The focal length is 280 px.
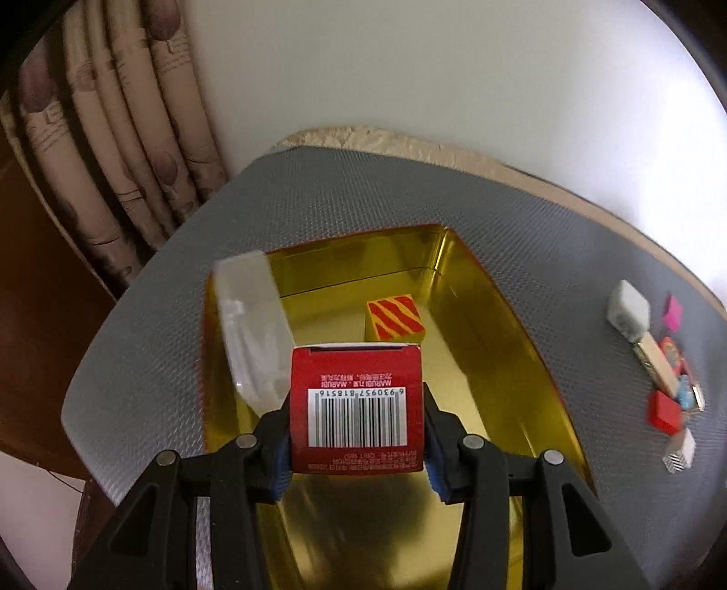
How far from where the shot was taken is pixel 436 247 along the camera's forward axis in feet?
0.662

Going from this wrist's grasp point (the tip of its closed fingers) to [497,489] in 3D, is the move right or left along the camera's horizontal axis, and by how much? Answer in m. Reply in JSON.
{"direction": "right", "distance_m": 0.035}

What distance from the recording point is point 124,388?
0.168 m

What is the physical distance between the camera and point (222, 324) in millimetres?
131

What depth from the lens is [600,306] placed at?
20.7 cm

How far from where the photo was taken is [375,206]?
283mm

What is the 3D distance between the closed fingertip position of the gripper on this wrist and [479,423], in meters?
0.089

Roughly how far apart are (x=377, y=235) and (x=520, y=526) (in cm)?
21.7

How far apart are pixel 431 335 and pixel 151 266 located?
296mm

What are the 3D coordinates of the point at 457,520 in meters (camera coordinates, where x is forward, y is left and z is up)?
(0.124, -0.058, -0.124)

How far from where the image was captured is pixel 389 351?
9.3 cm

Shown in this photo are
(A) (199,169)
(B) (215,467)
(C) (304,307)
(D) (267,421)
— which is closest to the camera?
(B) (215,467)

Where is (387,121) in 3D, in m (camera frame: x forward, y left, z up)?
(0.393, -0.047, 0.320)

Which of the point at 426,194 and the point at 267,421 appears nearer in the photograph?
the point at 267,421

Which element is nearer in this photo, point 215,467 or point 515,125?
point 215,467

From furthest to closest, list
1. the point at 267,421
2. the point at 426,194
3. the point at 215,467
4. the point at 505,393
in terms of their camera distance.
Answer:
1. the point at 426,194
2. the point at 505,393
3. the point at 267,421
4. the point at 215,467

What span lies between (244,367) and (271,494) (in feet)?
0.241

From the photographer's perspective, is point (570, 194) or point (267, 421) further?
point (570, 194)

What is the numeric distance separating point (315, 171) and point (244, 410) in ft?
0.996

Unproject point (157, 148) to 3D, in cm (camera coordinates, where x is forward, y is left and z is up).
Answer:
(39.3, 41.9, 33.9)

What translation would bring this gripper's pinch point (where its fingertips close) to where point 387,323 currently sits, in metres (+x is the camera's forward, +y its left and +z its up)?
(0.029, -0.016, 0.028)

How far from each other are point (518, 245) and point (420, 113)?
28.2cm

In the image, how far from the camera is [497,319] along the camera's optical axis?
0.525 ft

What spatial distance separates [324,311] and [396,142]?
32.7cm

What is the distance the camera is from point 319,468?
0.081 meters

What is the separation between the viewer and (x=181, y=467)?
6.2cm

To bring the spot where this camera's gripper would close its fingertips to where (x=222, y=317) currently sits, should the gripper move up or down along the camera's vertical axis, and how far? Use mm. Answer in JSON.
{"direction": "up", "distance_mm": 32}
